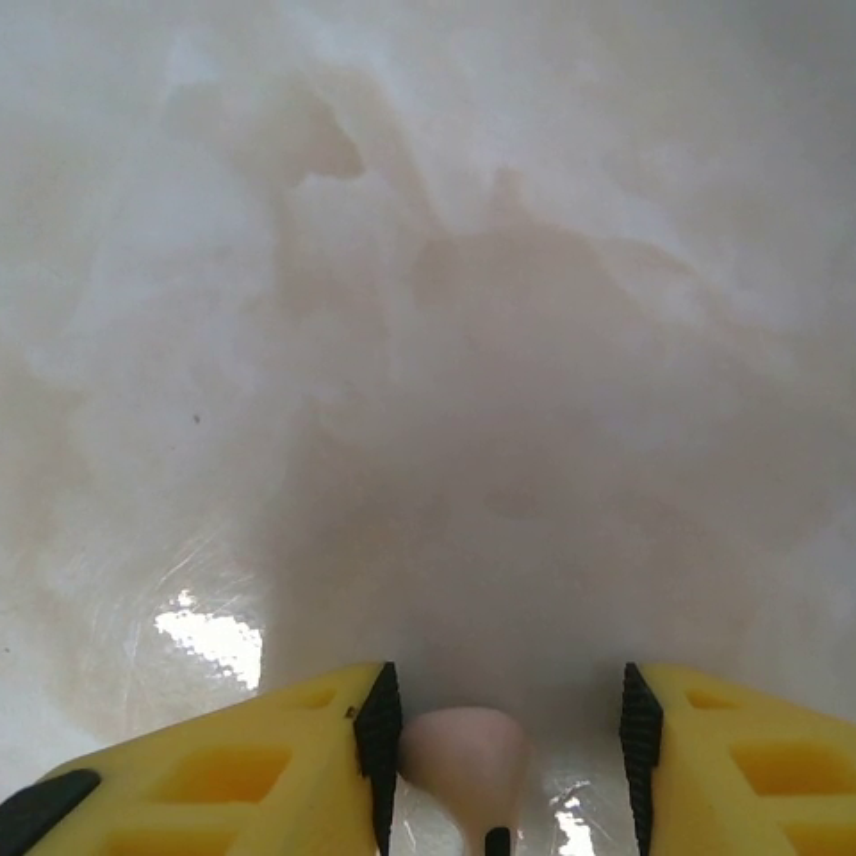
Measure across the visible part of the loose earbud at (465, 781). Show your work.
True size ≈ 1.5 cm
Opposite edges: (409, 781), (525, 781)
Apparent size = 525 − 409 = 116 px
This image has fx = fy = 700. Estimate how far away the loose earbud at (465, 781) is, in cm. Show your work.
Depth = focal length × true size ÷ apparent size = 700 × 1.5 ÷ 116 = 9.1 cm
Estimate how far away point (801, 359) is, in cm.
8.9
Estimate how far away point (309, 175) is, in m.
0.09
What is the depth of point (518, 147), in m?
0.09
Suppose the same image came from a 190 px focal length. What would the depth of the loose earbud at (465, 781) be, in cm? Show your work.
Depth = focal length × true size ÷ apparent size = 190 × 1.5 ÷ 116 = 2.5 cm
